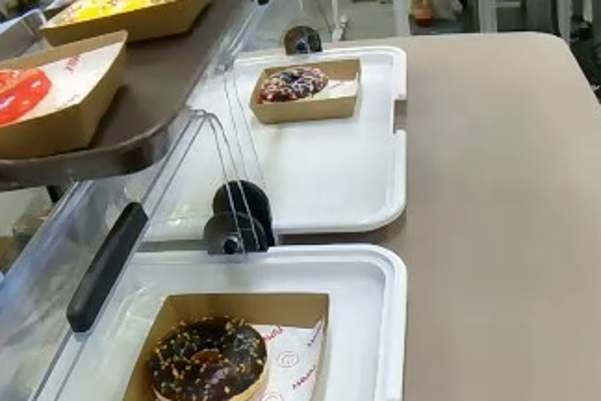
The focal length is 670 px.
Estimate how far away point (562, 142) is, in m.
0.728
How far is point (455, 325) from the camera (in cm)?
53.7
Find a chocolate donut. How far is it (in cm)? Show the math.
Pixel: (210, 362)
Edge pixels: (150, 378), (266, 355)
Span in pixels = sqrt((266 - 150)**2 + (378 - 355)**2) = 118 px
Physical span ~ 9.1 cm
Depth = focal length * physical span / span in pixels = 670 * 9.1 / 118 = 51.7 cm
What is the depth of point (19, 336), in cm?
35.7
